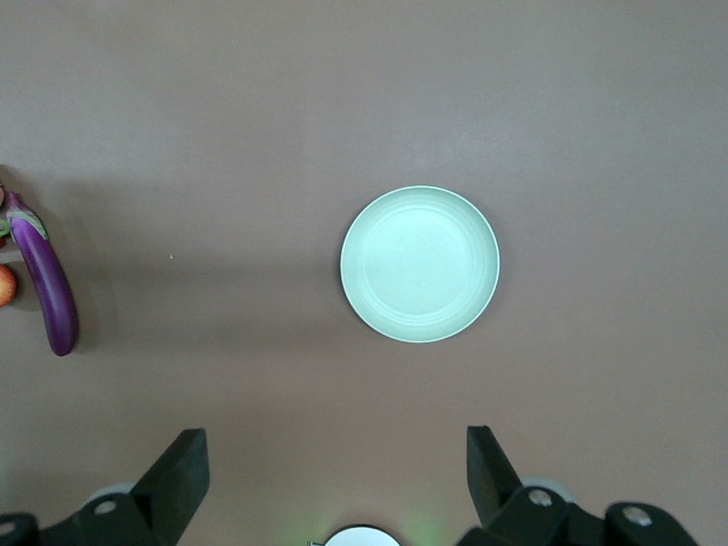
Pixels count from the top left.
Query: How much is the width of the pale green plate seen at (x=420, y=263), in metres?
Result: 0.224 m
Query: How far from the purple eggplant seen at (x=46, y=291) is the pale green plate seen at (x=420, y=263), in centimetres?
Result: 54.3 cm
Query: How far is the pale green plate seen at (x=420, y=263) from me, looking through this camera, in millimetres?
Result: 634 mm
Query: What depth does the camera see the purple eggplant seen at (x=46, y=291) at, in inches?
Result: 24.9 in
